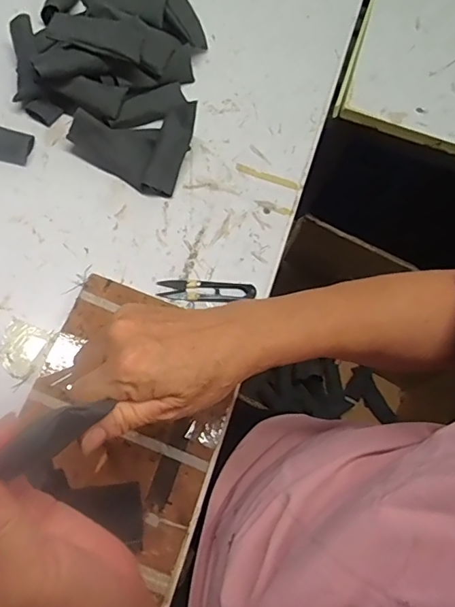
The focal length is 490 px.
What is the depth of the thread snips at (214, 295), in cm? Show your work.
Edge pixels: (158, 292), (256, 296)
Physical size ≈ 10.2 cm
Apparent size = √((256 - 158)² + (296 - 292)²) = 98 px
Distance = focal length · physical size / apparent size = 490 · 10.2 / 98 = 51.0 cm
